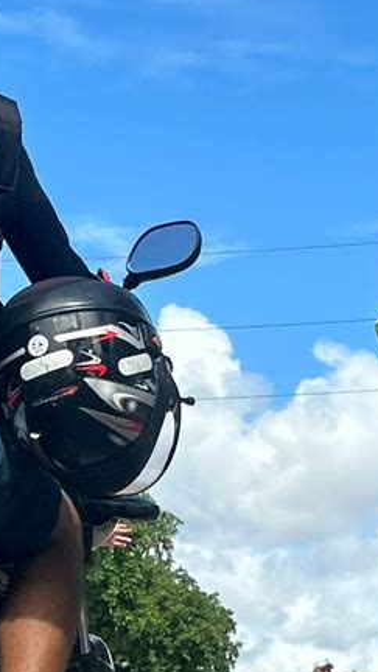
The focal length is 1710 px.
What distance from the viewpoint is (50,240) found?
384cm

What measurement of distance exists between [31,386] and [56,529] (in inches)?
14.5

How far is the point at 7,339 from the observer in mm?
3575

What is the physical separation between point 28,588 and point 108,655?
897 millimetres

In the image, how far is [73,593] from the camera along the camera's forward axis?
3760mm

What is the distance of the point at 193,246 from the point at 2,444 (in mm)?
815

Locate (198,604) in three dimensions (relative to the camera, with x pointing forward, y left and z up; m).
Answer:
(60.06, -0.33, -9.49)

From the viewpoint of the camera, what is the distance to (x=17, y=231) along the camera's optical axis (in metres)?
3.78

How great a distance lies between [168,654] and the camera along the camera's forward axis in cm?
5884

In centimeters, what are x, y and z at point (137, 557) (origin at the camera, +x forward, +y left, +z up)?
(6117, 185, -797)

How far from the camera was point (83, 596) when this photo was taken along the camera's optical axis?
12.6 feet

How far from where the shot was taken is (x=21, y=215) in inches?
148

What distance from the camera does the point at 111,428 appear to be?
353 cm

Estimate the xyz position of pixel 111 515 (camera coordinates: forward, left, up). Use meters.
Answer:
(4.10, 0.19, -0.43)

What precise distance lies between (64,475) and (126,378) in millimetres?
245

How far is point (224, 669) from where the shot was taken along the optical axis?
197 ft

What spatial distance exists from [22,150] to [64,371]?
0.51 m

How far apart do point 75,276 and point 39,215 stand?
164mm
